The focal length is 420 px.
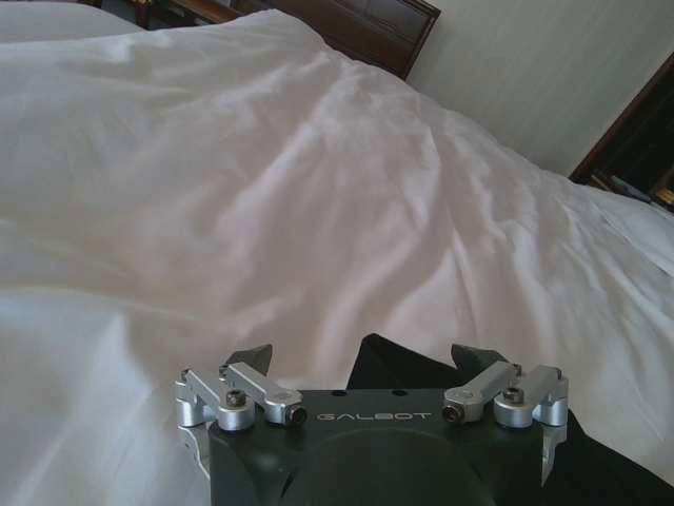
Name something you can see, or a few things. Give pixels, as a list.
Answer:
- black T-shirt (391, 364)

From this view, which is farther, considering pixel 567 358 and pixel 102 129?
pixel 567 358

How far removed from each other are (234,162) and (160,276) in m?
0.171

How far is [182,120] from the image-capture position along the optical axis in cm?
38.9

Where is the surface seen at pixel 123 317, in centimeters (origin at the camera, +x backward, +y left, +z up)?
(-19.7, 10.3, -2.8)

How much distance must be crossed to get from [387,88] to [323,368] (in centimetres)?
91.1

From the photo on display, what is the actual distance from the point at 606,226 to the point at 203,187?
40.11 inches

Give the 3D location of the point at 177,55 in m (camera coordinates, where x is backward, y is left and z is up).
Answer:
(-0.507, 0.199, 0.249)

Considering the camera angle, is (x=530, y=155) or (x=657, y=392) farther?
(x=530, y=155)

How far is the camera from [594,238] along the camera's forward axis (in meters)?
0.829

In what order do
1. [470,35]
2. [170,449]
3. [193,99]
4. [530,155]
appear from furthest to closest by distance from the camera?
[530,155] > [470,35] > [193,99] > [170,449]

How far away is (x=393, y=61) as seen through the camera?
249.8 cm

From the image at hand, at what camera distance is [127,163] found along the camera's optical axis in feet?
0.982

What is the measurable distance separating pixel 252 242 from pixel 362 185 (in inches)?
7.53

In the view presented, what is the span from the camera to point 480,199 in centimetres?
63.4

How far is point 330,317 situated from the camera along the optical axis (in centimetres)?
28.8

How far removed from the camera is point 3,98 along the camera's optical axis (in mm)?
269

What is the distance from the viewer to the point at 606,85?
2871mm
